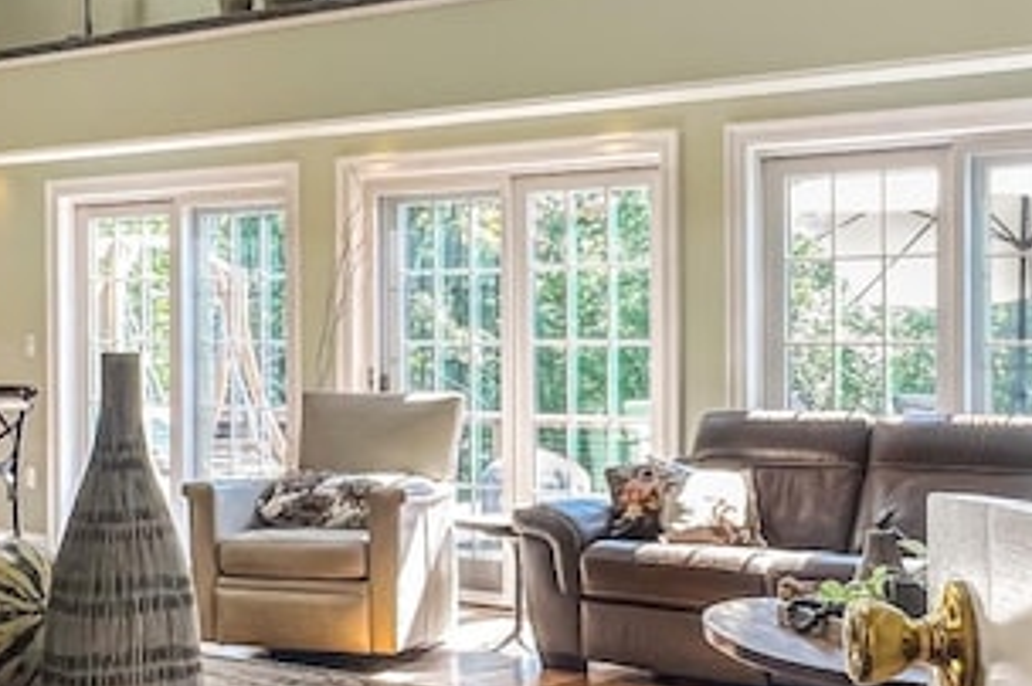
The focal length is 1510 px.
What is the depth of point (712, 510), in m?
5.520
